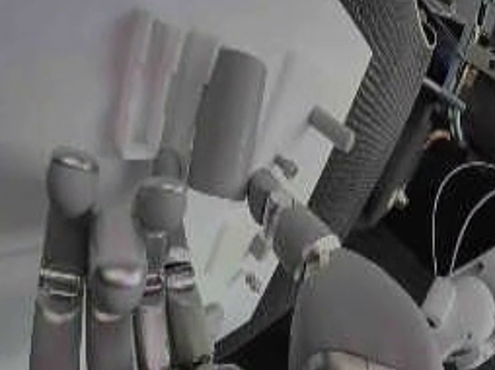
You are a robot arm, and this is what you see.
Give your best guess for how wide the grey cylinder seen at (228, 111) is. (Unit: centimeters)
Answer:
3.0
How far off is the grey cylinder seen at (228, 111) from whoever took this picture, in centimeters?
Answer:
12.2
